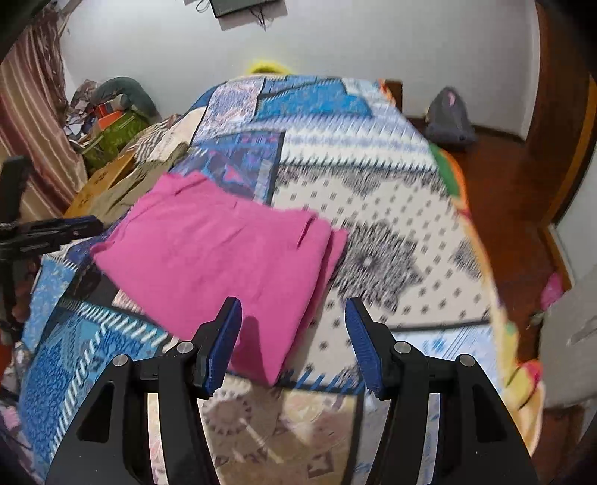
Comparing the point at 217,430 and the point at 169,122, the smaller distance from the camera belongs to the point at 217,430.
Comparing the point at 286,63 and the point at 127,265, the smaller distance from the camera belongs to the point at 127,265.
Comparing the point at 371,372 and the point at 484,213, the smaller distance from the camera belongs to the point at 371,372.
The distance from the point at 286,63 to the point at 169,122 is 807 millimeters.
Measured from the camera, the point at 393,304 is 177 millimeters away.
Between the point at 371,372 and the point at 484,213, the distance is 1183 millimeters.
